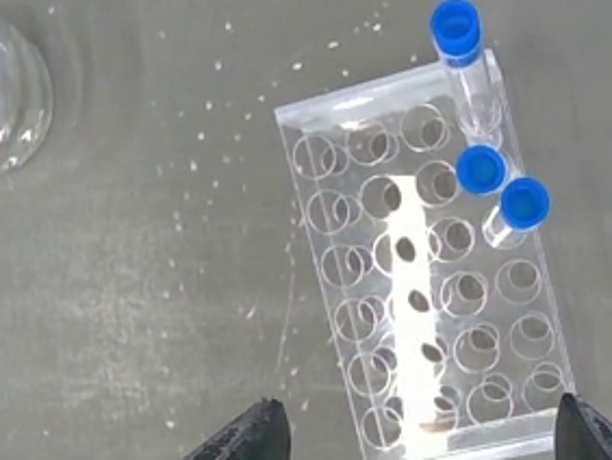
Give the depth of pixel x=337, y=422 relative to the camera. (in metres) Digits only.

0.327

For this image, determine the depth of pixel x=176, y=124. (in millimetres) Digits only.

342

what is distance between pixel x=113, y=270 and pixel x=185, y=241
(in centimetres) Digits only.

3.3

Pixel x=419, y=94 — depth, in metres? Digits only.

0.283

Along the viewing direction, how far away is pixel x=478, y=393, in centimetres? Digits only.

30.4

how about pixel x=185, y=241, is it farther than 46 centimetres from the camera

no

